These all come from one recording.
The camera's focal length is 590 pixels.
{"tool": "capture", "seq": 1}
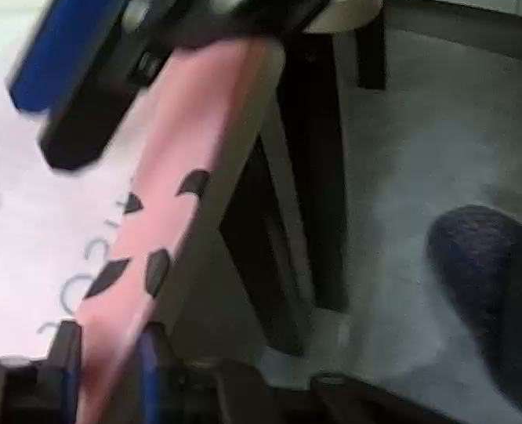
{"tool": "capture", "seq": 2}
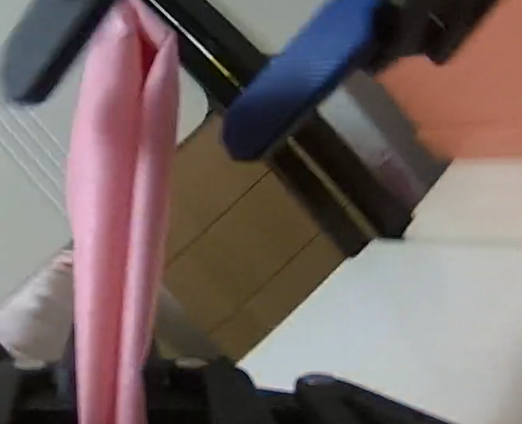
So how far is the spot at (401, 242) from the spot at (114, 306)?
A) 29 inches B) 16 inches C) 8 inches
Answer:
B)
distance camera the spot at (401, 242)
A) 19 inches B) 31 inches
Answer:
A)
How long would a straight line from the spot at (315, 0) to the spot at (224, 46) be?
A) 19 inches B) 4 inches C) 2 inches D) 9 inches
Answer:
B)
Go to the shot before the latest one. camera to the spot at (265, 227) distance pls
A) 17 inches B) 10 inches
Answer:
A)
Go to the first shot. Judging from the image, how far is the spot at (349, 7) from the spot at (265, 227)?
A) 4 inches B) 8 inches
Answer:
B)
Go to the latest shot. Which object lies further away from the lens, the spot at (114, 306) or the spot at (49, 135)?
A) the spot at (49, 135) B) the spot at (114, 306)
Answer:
A)
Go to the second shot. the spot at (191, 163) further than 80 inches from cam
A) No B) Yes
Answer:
A)
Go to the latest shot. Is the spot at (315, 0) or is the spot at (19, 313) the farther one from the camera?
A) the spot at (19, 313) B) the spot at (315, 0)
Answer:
A)
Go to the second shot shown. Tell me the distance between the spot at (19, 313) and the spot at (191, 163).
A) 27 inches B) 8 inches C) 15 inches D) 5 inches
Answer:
C)
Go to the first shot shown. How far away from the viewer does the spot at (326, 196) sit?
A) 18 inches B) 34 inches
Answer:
A)
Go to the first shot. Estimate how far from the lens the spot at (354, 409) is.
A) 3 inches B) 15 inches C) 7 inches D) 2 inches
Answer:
A)
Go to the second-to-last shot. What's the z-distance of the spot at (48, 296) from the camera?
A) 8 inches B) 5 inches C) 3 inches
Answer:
A)
